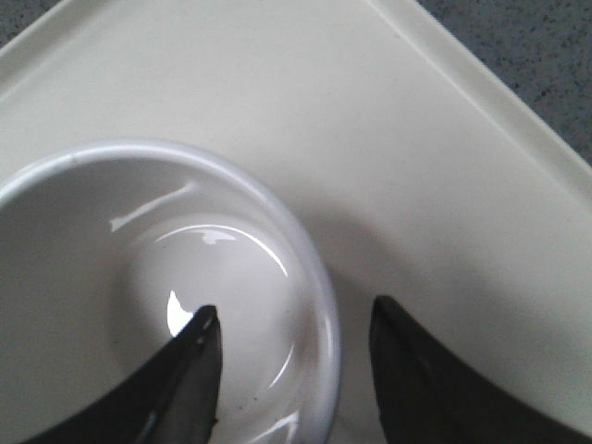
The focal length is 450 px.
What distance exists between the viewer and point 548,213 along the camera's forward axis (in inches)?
7.44

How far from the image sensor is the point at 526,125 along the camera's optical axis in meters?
0.188

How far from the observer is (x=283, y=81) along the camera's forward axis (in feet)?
0.658

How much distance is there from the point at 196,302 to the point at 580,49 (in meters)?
0.200

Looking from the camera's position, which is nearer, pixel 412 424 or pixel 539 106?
pixel 412 424

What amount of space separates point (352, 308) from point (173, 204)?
0.271 ft

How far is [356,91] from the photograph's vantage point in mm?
199

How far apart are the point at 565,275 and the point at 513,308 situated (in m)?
0.025

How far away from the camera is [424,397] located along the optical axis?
0.245 ft

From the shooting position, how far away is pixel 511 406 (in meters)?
0.068

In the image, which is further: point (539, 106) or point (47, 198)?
point (539, 106)

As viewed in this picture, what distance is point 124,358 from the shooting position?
178 mm

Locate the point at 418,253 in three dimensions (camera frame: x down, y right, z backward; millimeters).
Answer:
(17, 52, -188)

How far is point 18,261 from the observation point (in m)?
0.124

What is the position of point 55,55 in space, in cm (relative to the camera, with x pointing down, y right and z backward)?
(-6.9, -10.5, -20.3)

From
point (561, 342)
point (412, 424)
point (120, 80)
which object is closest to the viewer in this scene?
point (412, 424)

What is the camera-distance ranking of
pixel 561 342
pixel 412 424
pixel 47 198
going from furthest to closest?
pixel 561 342, pixel 47 198, pixel 412 424

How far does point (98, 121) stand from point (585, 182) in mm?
204

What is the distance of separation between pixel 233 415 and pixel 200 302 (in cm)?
4.5

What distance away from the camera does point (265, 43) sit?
0.667ft

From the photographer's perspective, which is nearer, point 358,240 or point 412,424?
point 412,424

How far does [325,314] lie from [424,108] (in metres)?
0.127

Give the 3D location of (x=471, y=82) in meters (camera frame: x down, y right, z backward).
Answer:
(-0.055, 0.076, -0.195)
